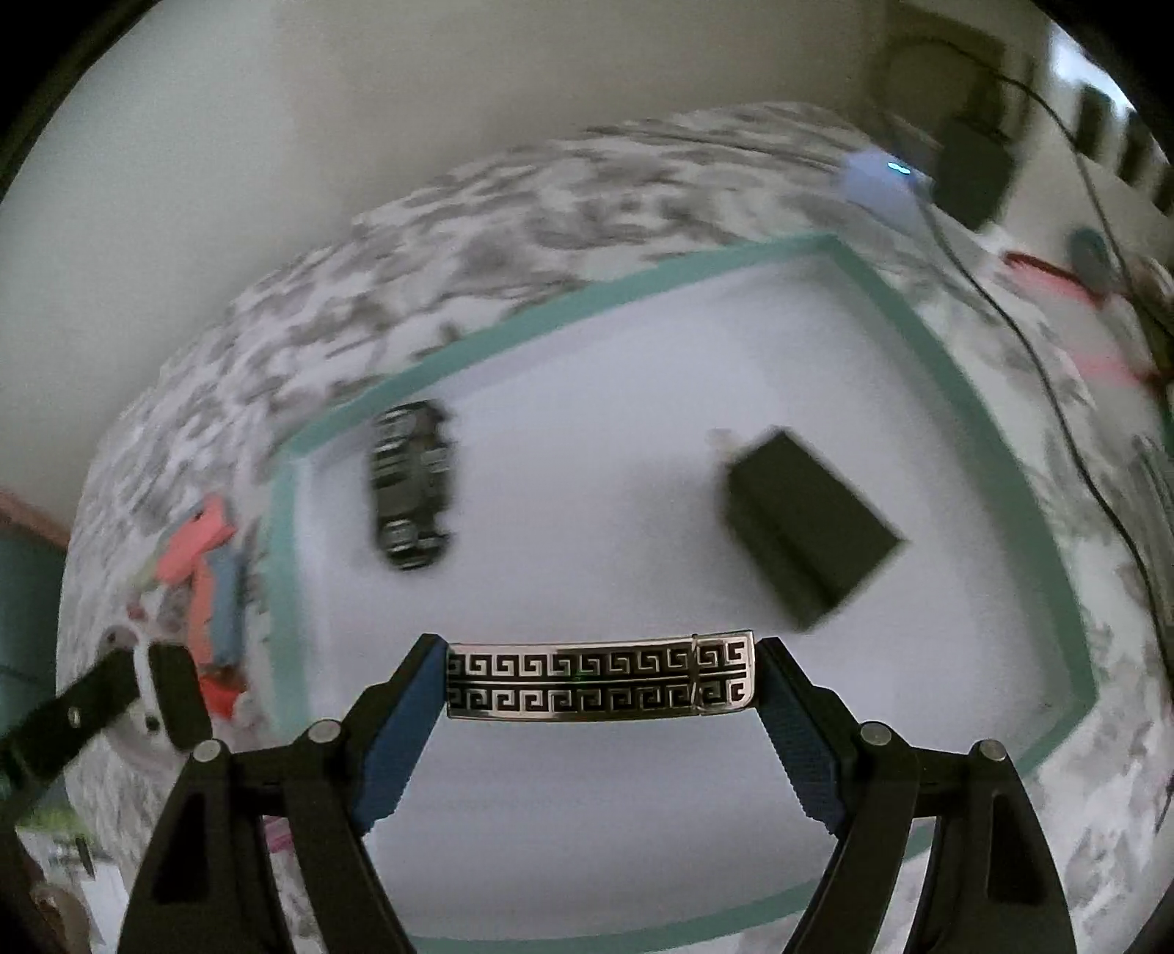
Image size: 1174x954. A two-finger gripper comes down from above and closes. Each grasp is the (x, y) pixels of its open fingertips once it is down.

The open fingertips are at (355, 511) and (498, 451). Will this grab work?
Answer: Yes

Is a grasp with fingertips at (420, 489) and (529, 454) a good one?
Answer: No

